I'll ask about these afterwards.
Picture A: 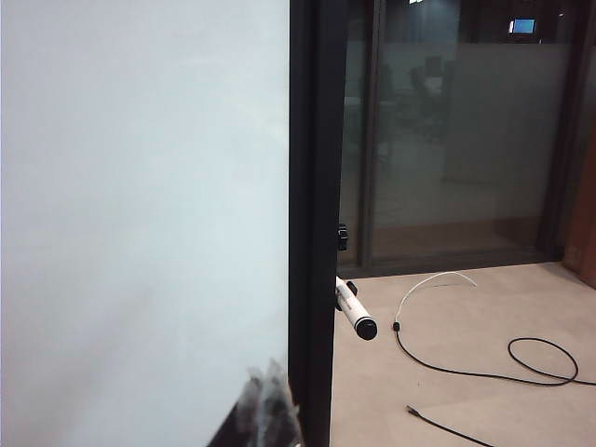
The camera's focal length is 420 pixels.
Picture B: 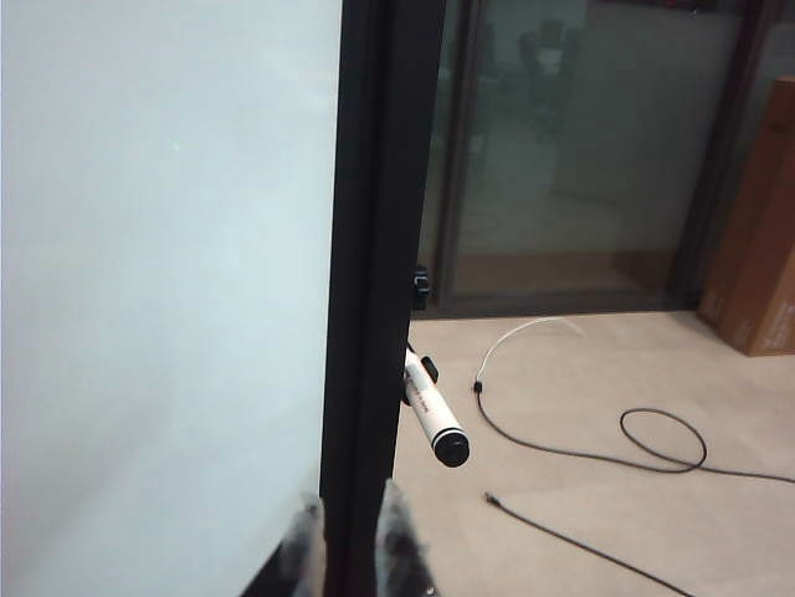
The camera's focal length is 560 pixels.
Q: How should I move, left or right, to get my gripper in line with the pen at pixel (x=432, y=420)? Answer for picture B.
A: right
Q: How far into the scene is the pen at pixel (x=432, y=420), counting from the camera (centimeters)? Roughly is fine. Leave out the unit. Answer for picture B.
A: 25
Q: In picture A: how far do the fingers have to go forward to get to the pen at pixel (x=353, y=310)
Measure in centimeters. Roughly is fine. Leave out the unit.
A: 17
